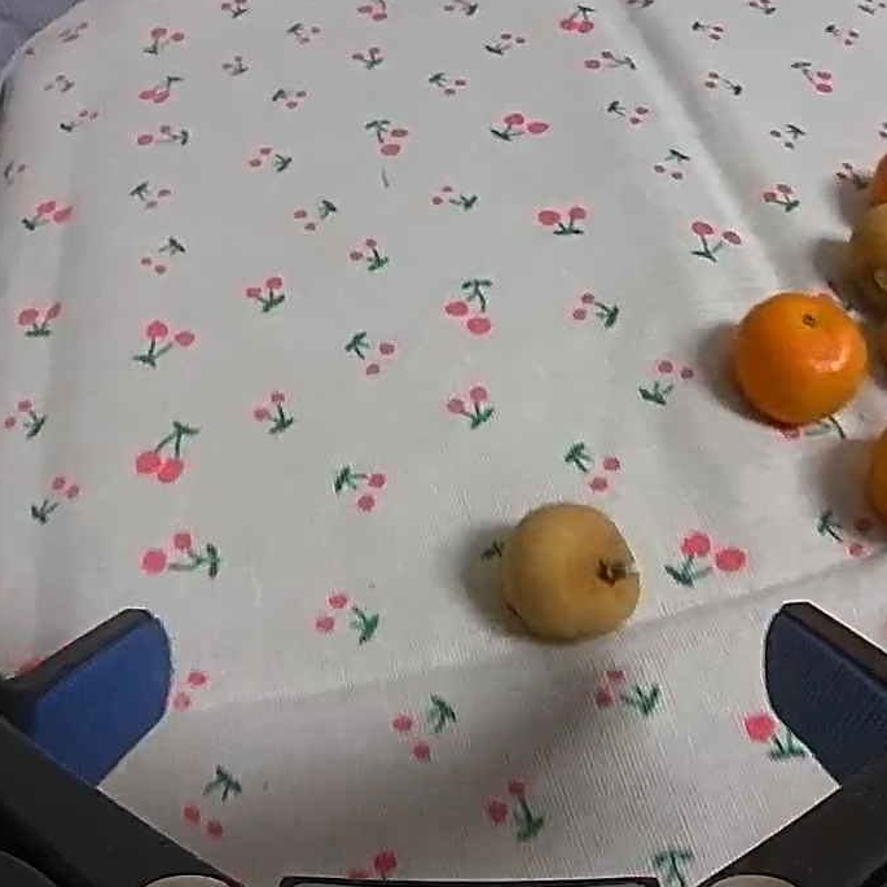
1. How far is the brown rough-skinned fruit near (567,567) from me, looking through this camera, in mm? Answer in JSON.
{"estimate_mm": 187}
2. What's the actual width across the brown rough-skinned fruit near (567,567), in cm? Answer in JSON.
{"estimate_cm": 2.7}
